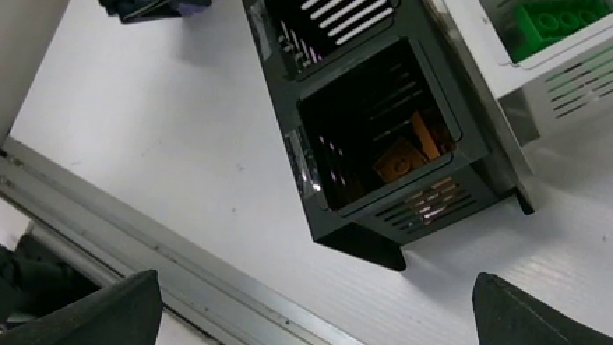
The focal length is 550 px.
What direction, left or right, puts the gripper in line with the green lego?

right

